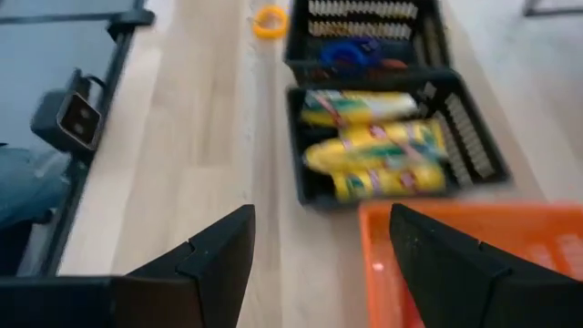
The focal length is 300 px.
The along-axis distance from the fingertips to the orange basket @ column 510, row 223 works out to 3.4 inches.
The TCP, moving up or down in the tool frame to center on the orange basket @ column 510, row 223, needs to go 2.2 inches down.
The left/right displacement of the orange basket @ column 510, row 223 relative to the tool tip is 5.7 inches to the right.
